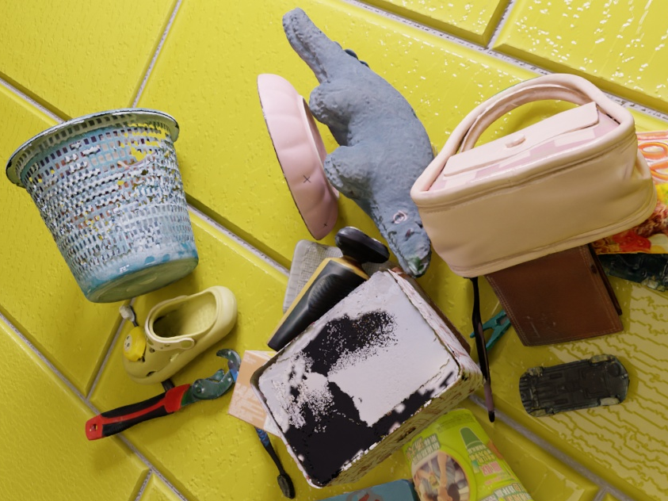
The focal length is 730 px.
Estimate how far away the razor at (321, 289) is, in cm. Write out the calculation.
Edges: (267, 345), (379, 241)
Physical size across the view ≈ 15.7 cm
Size in the image = √((379 − 267)² + (345 − 241)²) = 153 px
Distance = focal length × physical size / size in the image = 730 × 15.7 / 153 = 74.9 cm
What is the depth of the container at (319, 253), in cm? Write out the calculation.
Edges: (281, 312), (397, 265)
Physical size across the view ≈ 13.9 cm
Size in the image = √((397 − 281)² + (312 − 265)²) = 125 px
Distance = focal length × physical size / size in the image = 730 × 13.9 / 125 = 81.2 cm
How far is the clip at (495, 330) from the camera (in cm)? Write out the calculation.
Edges: (509, 319), (485, 346)
Physical size across the view ≈ 3.7 cm
Size in the image = √((509 − 485)² + (346 − 319)²) = 36 px
Distance = focal length × physical size / size in the image = 730 × 3.7 / 36 = 75.0 cm
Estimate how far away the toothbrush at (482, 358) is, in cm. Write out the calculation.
Edges: (471, 278), (490, 421)
Physical size across the view ≈ 14.4 cm
Size in the image = √((490 − 471)² + (421 − 278)²) = 144 px
Distance = focal length × physical size / size in the image = 730 × 14.4 / 144 = 73.0 cm
